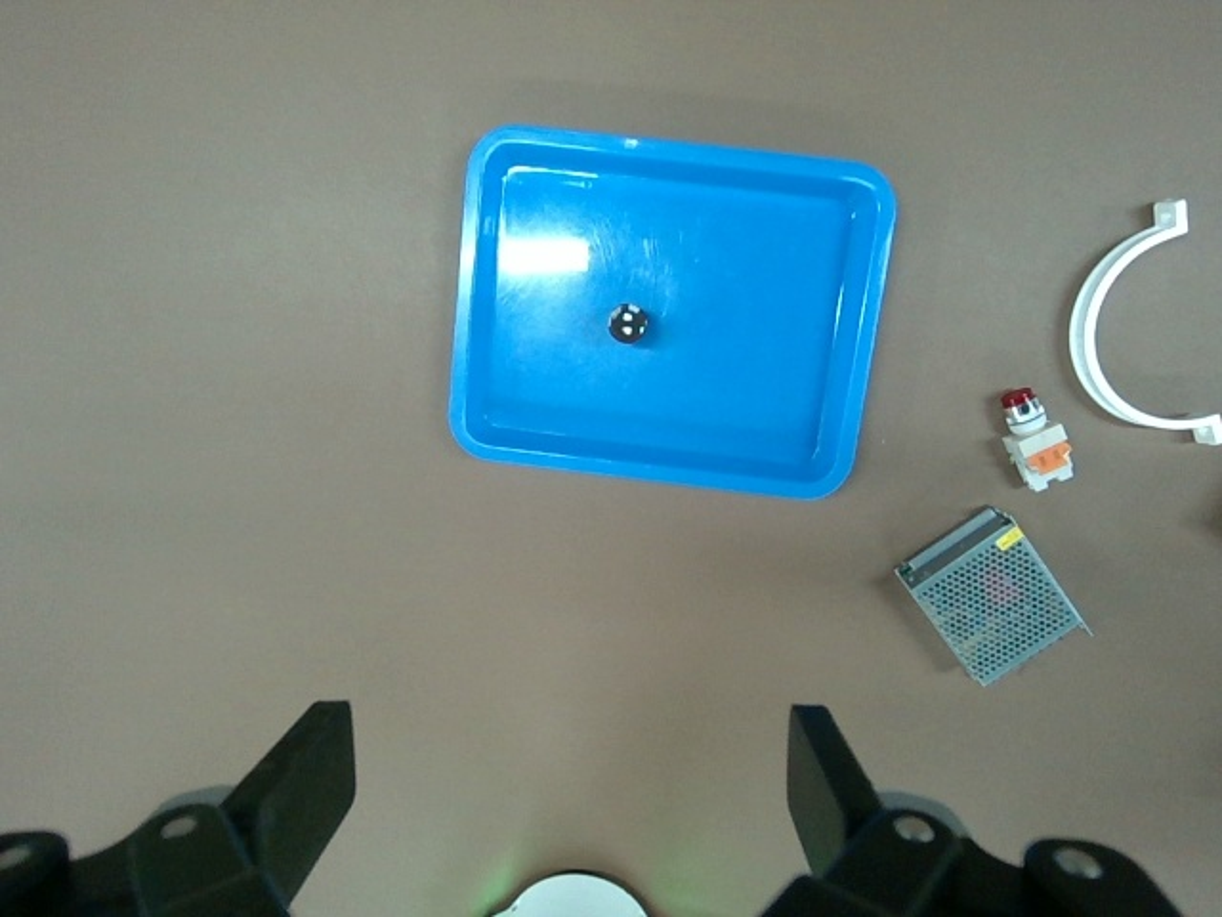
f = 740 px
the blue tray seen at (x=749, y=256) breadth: 327 millimeters
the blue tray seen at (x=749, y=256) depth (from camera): 598 millimeters
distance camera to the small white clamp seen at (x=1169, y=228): 561 millimeters
